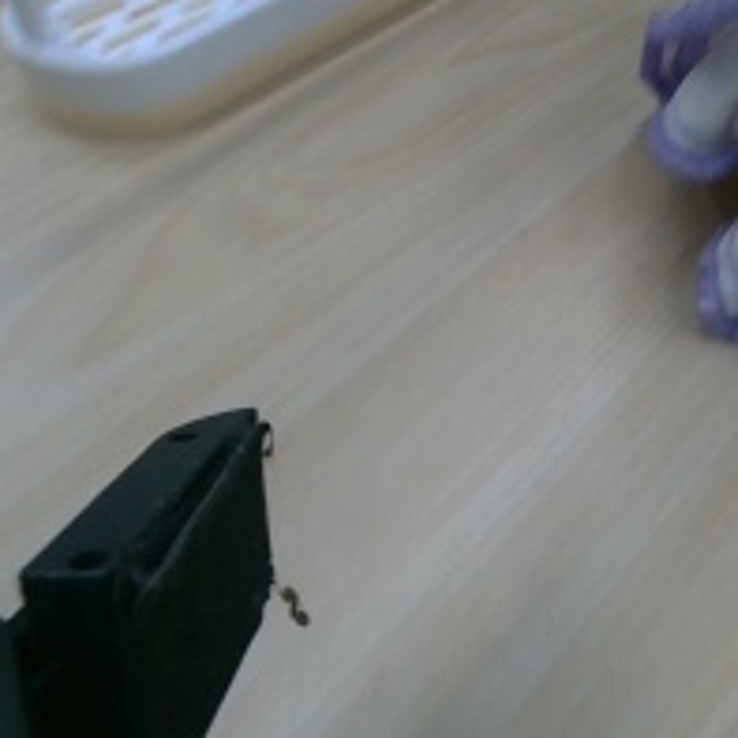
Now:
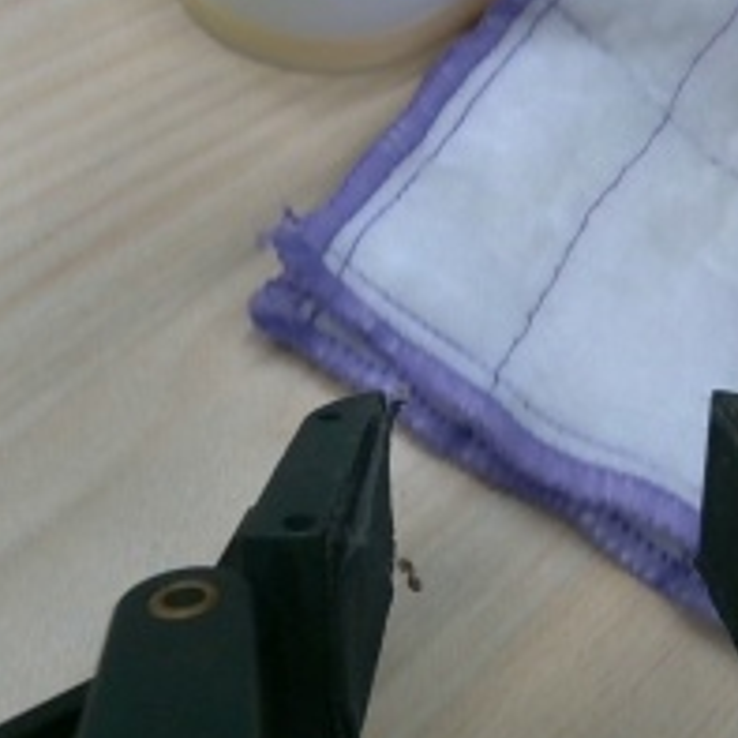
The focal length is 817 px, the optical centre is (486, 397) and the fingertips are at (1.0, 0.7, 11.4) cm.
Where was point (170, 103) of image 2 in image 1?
[23, 170]
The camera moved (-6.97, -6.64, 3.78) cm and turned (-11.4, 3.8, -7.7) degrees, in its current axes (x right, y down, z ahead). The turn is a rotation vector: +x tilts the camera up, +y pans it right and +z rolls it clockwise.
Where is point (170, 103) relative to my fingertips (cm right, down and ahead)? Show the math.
Same point in image 1: (23, 170)
Lens distortion: small
With the camera's turn undone = (23, 170) rotated by (11.4, -3.8, 7.7) degrees = (-47, -107)
Disparity in x = -47 - 170 = -217 px
Pixels from centre = -47 - 486 = -533 px
Depth = (focal length * move right - pixels from centre * move ahead) / disparity = (817 * (-6.97) - (-533) * 3.78) / (-217) = (-5694.49 - (-2014.74)) / (-217) = -3679.75 / (-217) = 17.0 cm
Right of the camera = (x - centre x) * depth / focal length = (170 - 486) * 17.0 / 817 = -6.6 cm
Down from the camera = (y - centre y) * depth / focal length = (103 - 397) * 17.0 / 817 = -6.1 cm
Offset = (right, down, depth) - fingertips = (-6.6, -6.1, 17.0) - (1.0, 0.7, 11.4) = (-7.6, -6.8, 5.6) cm
If I closed now, would that point be between the fingertips? no
